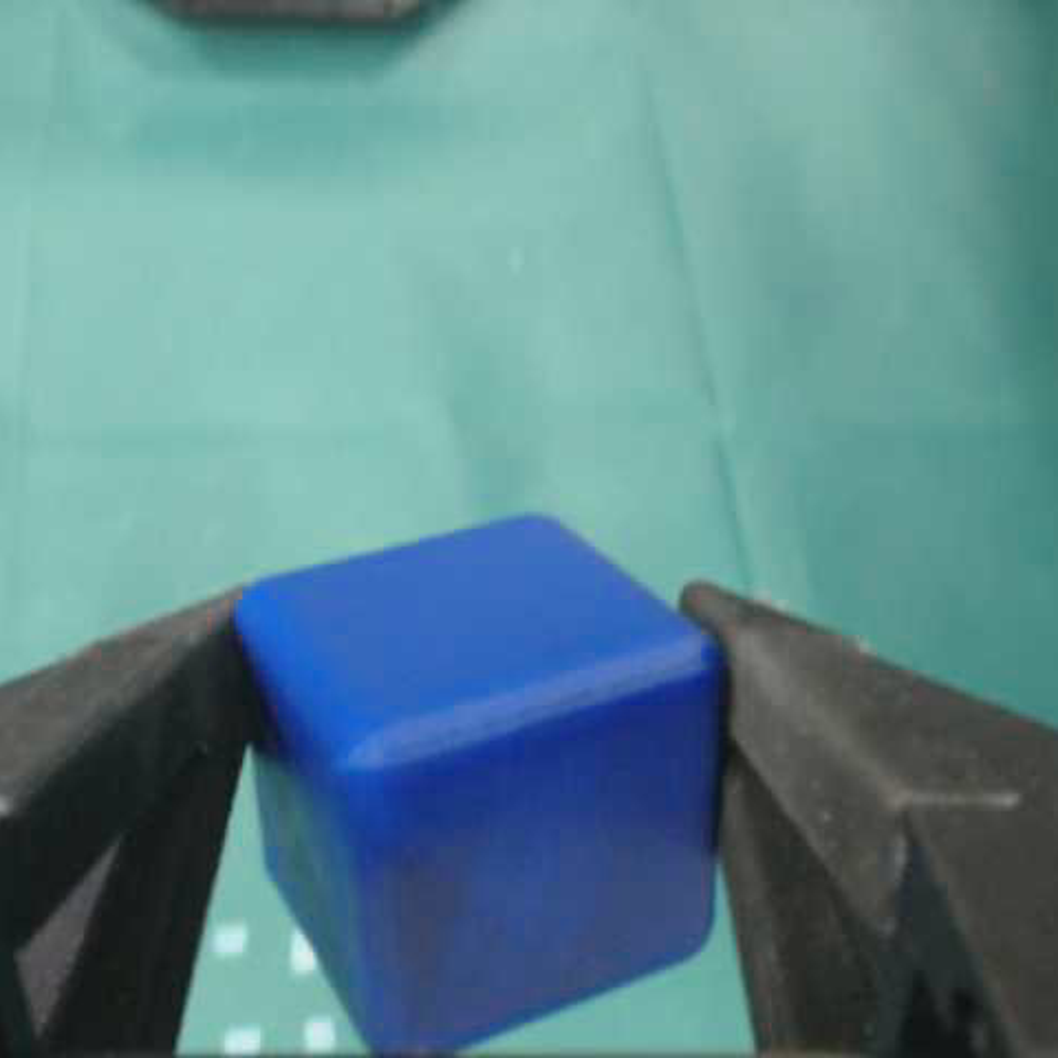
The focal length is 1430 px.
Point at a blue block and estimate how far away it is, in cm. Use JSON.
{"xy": [492, 754], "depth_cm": 12.8}
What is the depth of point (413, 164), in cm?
50.8
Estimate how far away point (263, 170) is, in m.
0.50
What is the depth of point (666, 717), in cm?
13.6
